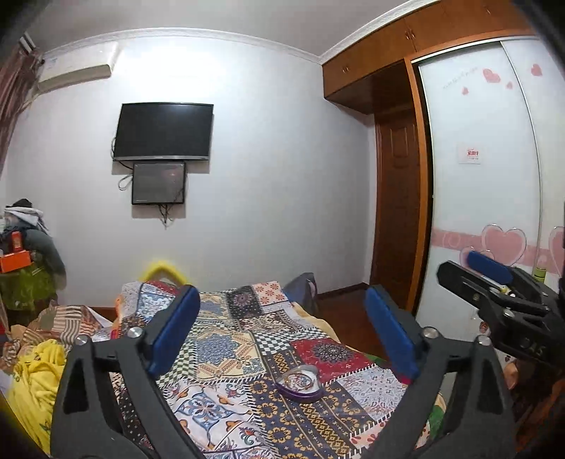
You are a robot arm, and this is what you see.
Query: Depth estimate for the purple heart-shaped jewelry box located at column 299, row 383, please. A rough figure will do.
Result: 37 centimetres
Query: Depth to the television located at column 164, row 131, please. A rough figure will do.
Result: 124 centimetres
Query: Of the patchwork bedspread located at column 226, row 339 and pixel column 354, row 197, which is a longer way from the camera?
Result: Pixel column 354, row 197
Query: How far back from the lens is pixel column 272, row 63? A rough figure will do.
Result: 157 centimetres
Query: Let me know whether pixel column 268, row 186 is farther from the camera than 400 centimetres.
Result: Nope
